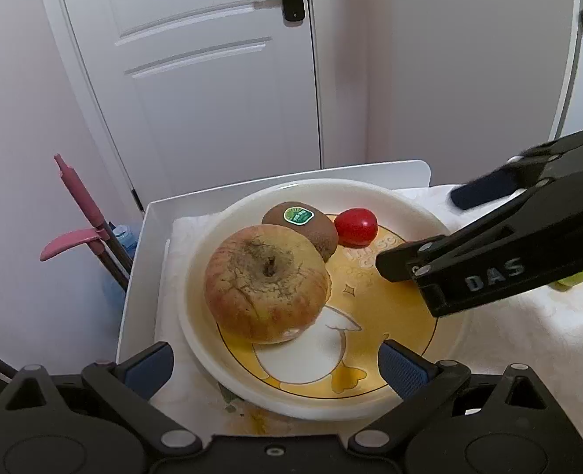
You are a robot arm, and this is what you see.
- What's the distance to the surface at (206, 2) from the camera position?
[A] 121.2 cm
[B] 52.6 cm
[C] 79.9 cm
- [C] 79.9 cm
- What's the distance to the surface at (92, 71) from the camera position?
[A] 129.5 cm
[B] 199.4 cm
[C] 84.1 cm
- [C] 84.1 cm
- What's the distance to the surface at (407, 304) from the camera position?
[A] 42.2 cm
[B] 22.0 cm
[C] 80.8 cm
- [B] 22.0 cm
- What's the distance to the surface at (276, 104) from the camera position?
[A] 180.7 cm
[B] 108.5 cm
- [B] 108.5 cm
